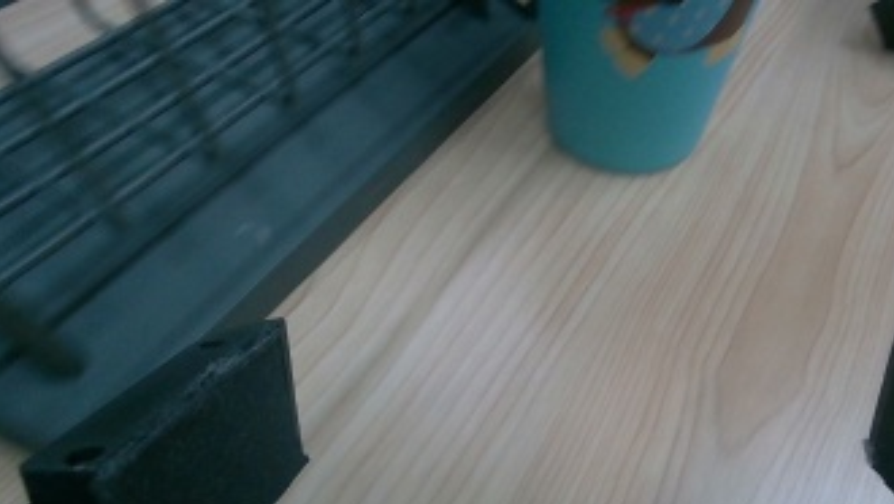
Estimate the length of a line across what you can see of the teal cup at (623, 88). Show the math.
True size ≈ 5.7 cm
Edge pixels: (545, 88), (721, 88)
Size in pixels = 721 - 545 = 176 px
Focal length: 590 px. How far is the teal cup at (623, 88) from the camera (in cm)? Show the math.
Distance from the camera = focal length · true size / size in pixels = 590 · 5.7 / 176 = 19.1 cm
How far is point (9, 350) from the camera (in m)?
0.14
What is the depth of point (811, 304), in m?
0.18
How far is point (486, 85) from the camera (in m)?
0.23
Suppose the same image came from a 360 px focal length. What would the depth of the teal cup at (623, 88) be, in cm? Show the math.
Distance from the camera = focal length · true size / size in pixels = 360 · 5.7 / 176 = 11.7 cm
